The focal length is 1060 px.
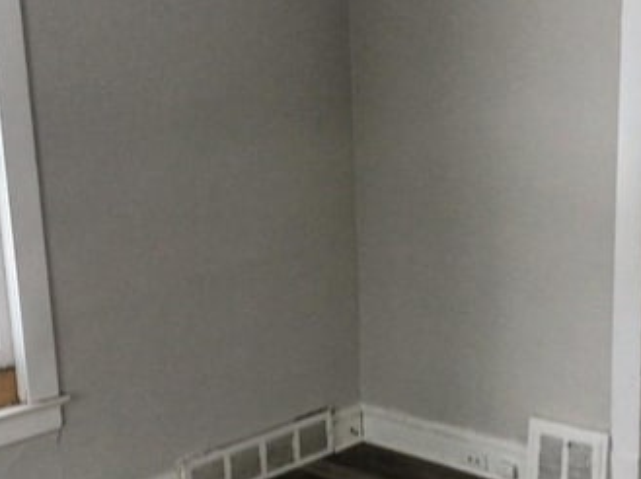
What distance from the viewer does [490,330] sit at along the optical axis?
12.8 ft

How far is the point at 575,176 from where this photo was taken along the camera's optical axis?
3.56 metres

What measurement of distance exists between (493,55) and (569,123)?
38 cm

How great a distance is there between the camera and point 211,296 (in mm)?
3732

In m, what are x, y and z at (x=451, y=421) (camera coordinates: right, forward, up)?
(0.51, 4.07, -0.71)

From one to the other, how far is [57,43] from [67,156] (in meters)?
0.34

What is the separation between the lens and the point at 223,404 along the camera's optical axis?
12.5ft

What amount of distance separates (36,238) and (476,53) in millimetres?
1652

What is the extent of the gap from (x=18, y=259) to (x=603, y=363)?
194 centimetres

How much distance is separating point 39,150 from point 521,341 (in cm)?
180

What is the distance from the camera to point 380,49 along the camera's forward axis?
4049 mm

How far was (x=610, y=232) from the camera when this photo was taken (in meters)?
3.49

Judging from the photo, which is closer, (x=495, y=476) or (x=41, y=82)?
(x=41, y=82)

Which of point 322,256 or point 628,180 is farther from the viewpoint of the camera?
point 322,256

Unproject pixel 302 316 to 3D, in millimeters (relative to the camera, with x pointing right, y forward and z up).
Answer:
(-68, 4080, -299)

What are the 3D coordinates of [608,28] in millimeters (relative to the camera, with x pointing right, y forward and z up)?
(917, 3399, 670)

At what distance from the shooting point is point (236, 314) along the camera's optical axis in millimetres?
3827

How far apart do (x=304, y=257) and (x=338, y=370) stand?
0.52 metres

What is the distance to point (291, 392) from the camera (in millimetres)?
4075

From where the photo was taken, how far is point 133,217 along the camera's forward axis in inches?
137
